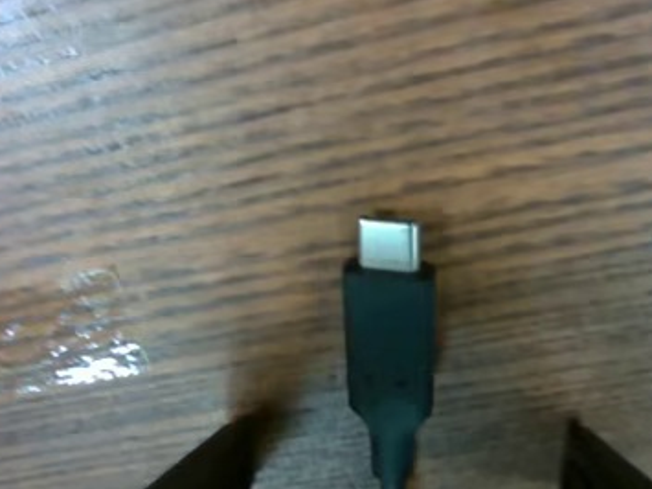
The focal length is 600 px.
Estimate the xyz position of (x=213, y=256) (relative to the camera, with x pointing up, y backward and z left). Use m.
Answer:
(-0.002, -0.085, 0.015)

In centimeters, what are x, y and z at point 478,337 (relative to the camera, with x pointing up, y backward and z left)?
(-1.3, -8.5, -2.2)

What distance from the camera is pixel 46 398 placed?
101 millimetres

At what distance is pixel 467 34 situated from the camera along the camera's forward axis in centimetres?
6.8

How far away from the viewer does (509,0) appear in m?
0.065

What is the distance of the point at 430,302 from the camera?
7.8cm

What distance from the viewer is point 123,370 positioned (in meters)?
0.096

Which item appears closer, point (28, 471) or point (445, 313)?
point (445, 313)

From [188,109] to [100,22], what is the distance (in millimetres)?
14

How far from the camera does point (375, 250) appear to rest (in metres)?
0.078

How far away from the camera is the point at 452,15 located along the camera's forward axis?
0.220 ft

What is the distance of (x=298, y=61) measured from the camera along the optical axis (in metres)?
0.072

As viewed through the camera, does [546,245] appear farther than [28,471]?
No

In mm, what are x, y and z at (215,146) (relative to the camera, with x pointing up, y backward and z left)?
(13, -79, 14)

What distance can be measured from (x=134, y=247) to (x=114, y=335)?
0.052 ft

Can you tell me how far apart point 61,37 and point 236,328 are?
44mm

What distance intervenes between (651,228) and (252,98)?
54mm

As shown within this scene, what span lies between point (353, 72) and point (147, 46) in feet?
0.081

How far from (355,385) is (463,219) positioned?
28mm

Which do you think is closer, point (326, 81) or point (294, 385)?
point (326, 81)

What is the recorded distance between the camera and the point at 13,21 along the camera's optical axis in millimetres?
75
